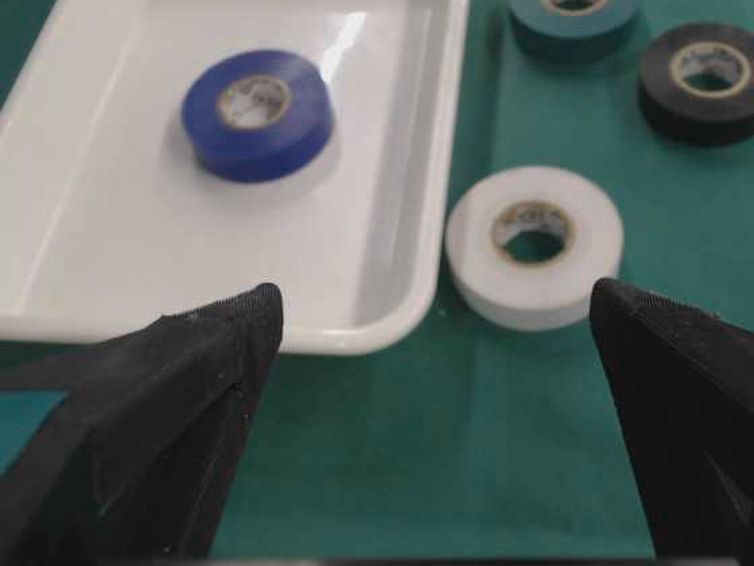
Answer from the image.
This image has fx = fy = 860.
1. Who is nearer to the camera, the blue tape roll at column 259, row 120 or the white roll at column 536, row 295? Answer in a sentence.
I'd say the white roll.
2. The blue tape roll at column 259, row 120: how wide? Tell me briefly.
Close to 2.8 inches.
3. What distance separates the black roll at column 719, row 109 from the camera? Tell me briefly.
Somewhere near 15.7 inches.
